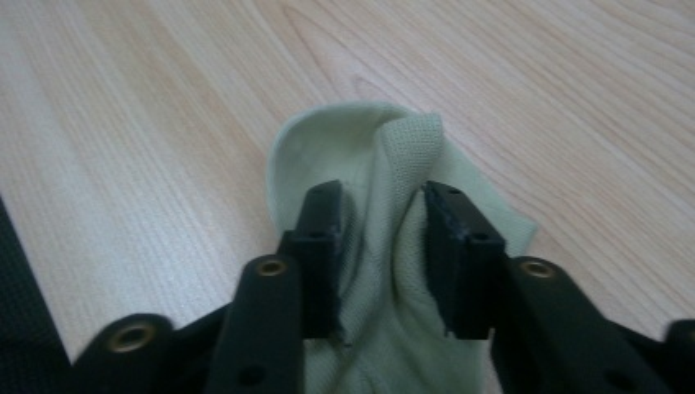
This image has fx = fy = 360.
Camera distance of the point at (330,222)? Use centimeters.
Approx. 7.8 centimeters
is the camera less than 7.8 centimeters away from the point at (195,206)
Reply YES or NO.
NO
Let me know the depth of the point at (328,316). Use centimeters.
Approx. 7.4 centimeters
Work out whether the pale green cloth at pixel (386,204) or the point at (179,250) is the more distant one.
The point at (179,250)
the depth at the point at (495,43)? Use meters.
Approx. 0.147 meters
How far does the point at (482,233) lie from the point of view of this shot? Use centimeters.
Approx. 7.3 centimeters
